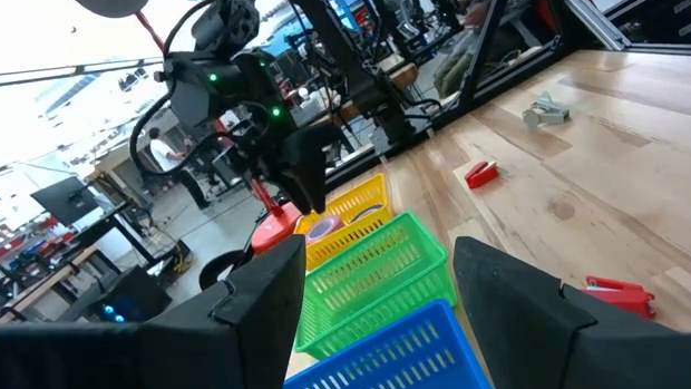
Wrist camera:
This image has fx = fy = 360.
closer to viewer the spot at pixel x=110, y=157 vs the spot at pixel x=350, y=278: the spot at pixel x=350, y=278
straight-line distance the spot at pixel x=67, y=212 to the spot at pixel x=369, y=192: 145 inches
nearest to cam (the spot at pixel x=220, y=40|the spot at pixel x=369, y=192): the spot at pixel x=220, y=40
